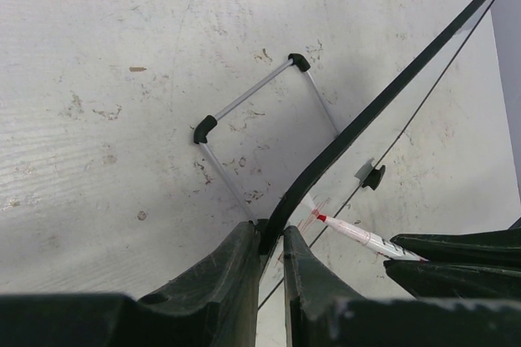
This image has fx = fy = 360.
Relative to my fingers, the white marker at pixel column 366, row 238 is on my right.
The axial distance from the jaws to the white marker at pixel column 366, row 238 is 35 mm.
